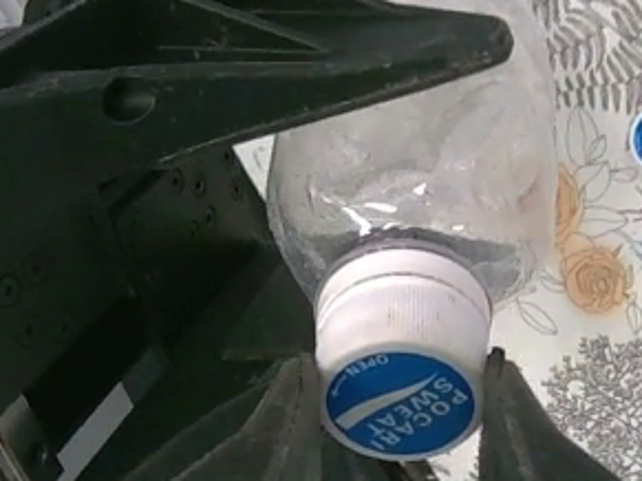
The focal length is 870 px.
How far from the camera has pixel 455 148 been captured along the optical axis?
165 millimetres

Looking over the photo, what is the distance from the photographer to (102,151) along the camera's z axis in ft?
0.518

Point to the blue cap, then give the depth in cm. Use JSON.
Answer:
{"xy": [400, 402], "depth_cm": 13.9}

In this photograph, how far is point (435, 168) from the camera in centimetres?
16.1

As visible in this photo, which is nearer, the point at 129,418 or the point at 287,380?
the point at 287,380

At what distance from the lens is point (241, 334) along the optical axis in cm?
21.5

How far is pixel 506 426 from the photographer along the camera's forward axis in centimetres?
10.6

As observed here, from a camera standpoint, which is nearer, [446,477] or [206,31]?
[206,31]

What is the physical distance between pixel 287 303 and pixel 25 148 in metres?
0.087

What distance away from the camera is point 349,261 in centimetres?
15.5

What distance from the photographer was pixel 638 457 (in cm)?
33.5

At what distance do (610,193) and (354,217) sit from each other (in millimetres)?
212

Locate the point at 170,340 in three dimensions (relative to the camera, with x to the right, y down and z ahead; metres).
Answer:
(-0.036, 0.025, 0.217)

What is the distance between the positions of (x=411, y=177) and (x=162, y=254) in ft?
0.247

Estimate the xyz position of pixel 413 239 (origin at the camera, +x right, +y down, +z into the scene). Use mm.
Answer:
(17, 0, 154)

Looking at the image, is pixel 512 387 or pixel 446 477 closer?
pixel 512 387

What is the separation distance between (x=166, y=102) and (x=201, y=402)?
71 mm

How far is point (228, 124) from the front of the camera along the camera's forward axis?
0.544ft
